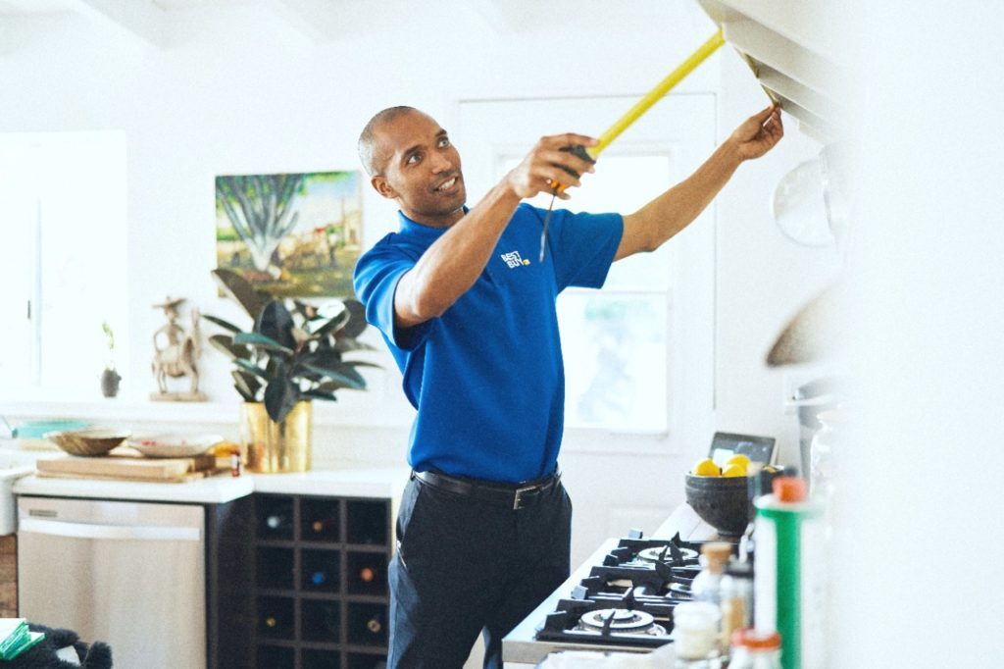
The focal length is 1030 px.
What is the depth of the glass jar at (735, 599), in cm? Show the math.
Edges: (728, 565), (728, 647)
Real size ≈ 7.7 cm
Apparent size = 647 − 565 = 82 px
Depth = focal length × real size / apparent size = 1030 × 7.7 / 82 = 96.7 cm
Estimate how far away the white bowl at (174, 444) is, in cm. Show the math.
Edges: (125, 442), (220, 442)
Real size ≈ 33.1 cm
Apparent size = 220 − 125 = 95 px
Depth = focal length × real size / apparent size = 1030 × 33.1 / 95 = 358.9 cm
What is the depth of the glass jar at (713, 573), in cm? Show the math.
Edges: (718, 540), (703, 601)
Real size ≈ 6.1 cm
Apparent size = √((718 − 703)² + (601 − 540)²) = 63 px
Depth = focal length × real size / apparent size = 1030 × 6.1 / 63 = 99.7 cm
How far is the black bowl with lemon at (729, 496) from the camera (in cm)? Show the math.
Edges: (734, 455), (734, 538)
Real size ≈ 16.9 cm
Apparent size = 538 − 455 = 83 px
Depth = focal length × real size / apparent size = 1030 × 16.9 / 83 = 209.7 cm
